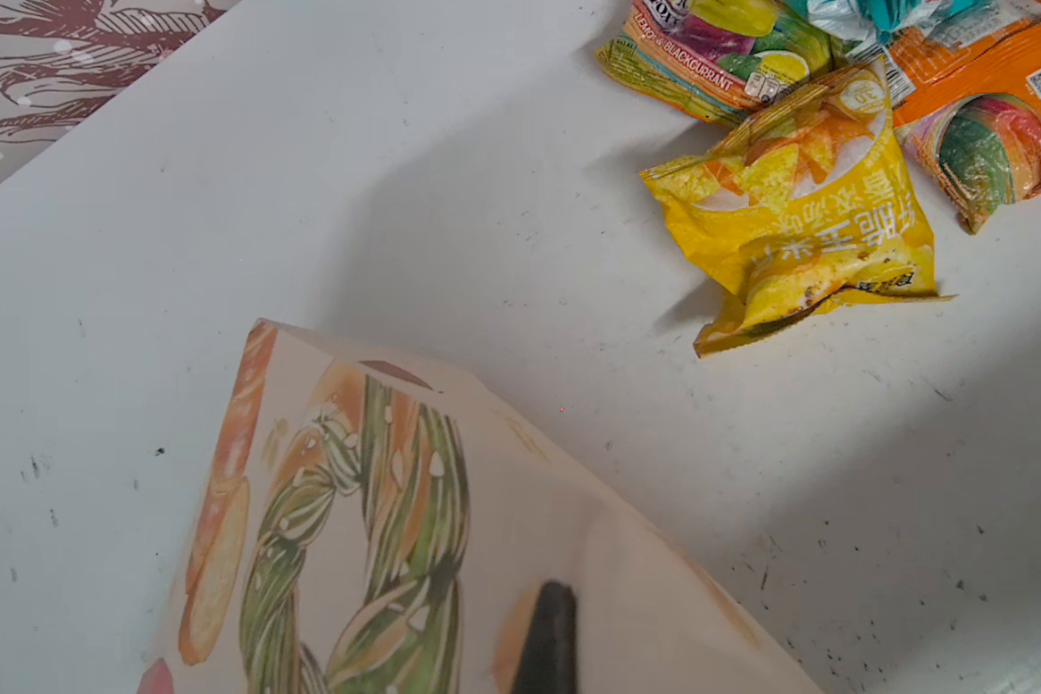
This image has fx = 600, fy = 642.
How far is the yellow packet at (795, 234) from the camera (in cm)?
27.9
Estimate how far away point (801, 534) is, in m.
0.30
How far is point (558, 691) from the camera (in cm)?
7.1
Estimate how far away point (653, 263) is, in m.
0.34
